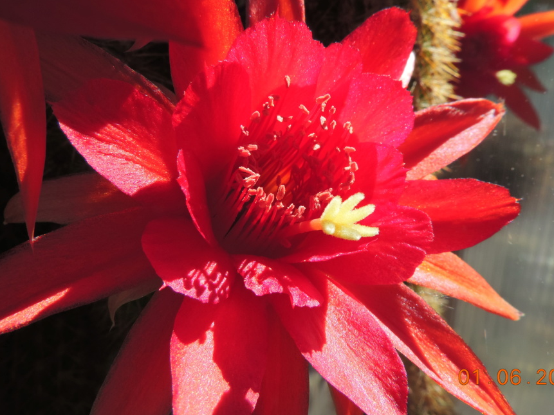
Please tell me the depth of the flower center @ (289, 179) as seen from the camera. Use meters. ~0.083 metres.
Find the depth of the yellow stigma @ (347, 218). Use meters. ~0.068 metres.
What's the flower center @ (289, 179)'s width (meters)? ~0.020 metres.
